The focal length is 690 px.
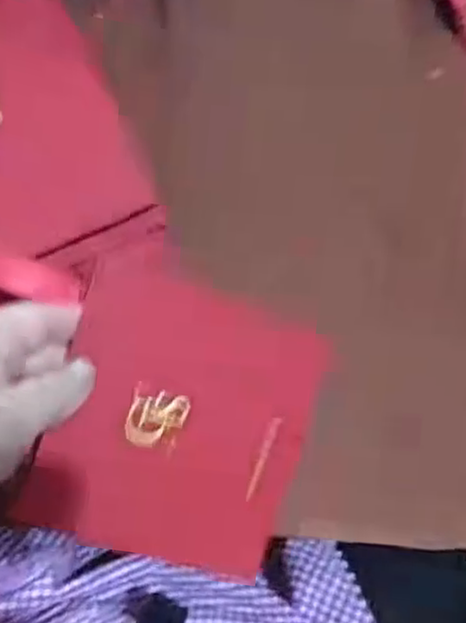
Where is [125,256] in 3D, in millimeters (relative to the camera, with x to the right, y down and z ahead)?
(-61, -30, 389)

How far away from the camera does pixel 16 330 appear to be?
0.958ft

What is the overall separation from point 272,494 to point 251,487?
0.014 meters

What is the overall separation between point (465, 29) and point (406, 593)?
0.357 m

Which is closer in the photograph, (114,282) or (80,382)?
(80,382)

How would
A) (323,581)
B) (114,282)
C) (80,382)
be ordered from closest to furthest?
(80,382)
(114,282)
(323,581)

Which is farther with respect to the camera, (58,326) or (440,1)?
(440,1)

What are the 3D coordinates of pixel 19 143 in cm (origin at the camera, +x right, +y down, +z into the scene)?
(-11.6, -8.9, 38.1)

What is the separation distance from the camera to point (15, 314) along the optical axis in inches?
11.60

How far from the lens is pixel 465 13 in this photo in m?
0.467

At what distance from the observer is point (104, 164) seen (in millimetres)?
396

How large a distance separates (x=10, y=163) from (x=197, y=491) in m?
0.201

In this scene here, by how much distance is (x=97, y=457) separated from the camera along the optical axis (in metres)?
0.339

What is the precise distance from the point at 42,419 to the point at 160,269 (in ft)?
0.438

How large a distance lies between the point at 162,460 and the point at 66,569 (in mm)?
109

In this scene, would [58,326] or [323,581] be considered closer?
[58,326]

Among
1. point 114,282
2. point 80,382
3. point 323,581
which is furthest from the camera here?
point 323,581

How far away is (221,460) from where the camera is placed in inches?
14.19

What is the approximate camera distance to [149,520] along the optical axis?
0.345m

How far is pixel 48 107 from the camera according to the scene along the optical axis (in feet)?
1.291

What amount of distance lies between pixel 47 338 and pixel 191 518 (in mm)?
122

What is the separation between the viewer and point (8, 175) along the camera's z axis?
0.372 meters

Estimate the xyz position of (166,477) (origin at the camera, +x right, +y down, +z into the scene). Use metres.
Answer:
(-0.035, 0.087, 0.350)
